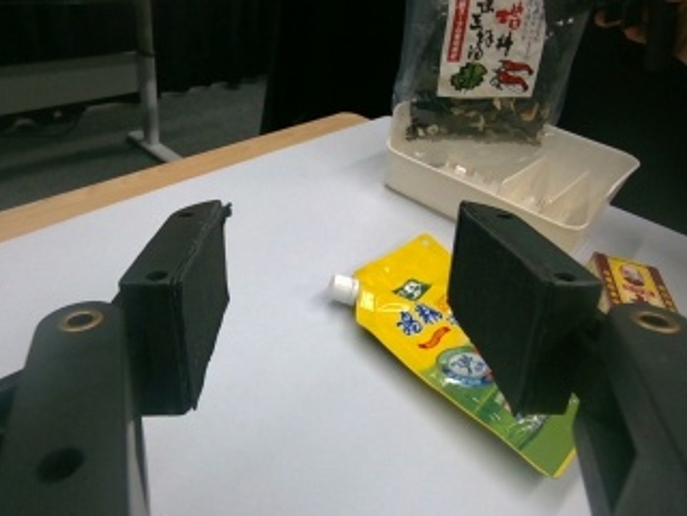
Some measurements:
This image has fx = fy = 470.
The range from the camera to the tray located at column 597, row 177 is 52.6 cm.
The range from the camera to the surface at column 546, row 476 is 28.9 cm.
The range from the camera to the bag located at column 484, row 65 is 48.2 cm.
The range from the camera to the box located at column 634, row 282 is 44.2 cm.
The range from the camera to the surface at column 265, row 390 is 29.9 cm.
The range from the camera to the surface at column 235, row 61 is 262.8 cm.
As the crow flies, the surface at column 194, row 127 to the box located at column 634, row 282 is 208.6 cm.
